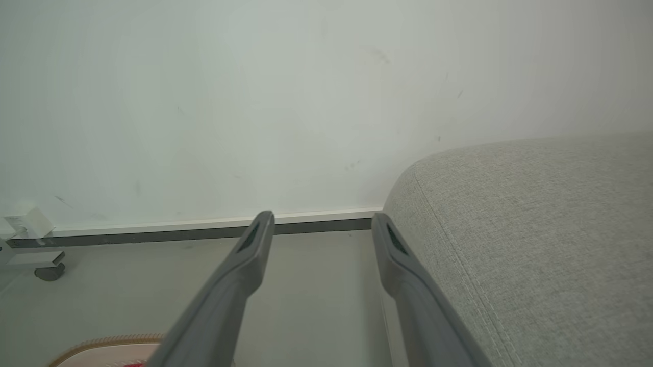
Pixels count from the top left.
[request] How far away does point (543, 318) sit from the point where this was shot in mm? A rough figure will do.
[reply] 140 mm
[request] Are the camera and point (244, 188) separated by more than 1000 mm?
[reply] Nope
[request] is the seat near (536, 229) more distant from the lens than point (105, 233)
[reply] Nope
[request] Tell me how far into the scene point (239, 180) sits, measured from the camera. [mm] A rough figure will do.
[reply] 632 mm
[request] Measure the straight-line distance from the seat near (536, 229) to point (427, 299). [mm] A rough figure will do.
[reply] 176 mm
